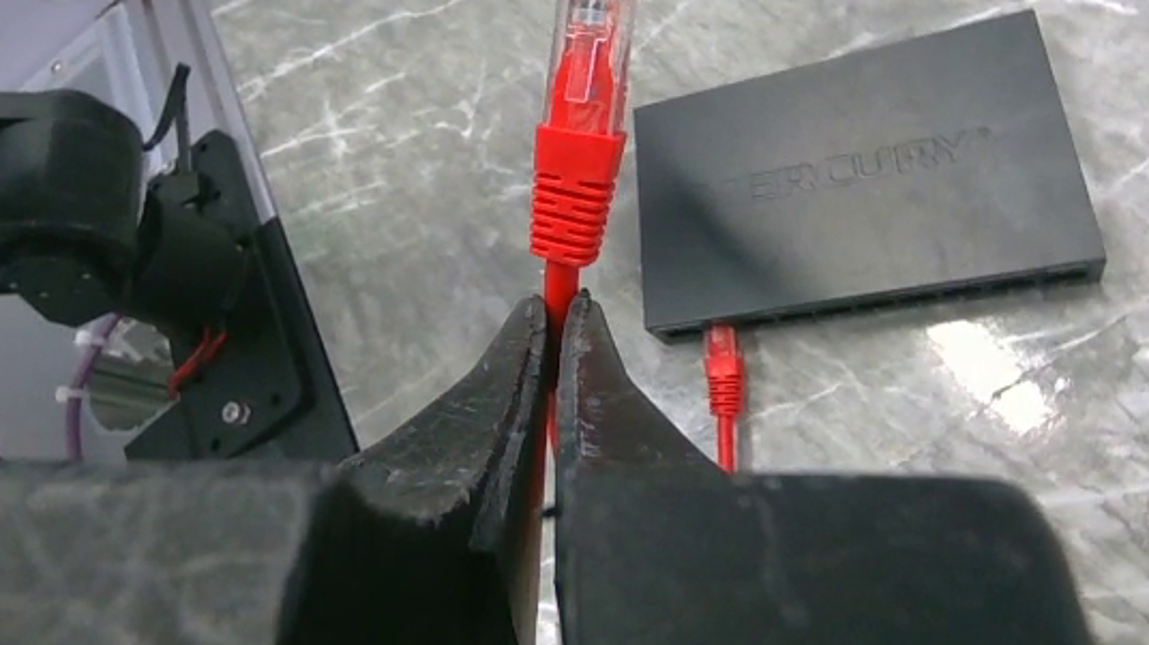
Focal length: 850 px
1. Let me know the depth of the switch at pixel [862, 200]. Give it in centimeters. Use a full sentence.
Measured from the camera, the switch at pixel [862, 200] is 30.8 cm away.
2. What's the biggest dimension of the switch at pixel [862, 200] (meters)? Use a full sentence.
Measured along its longest side, the switch at pixel [862, 200] is about 0.158 m.
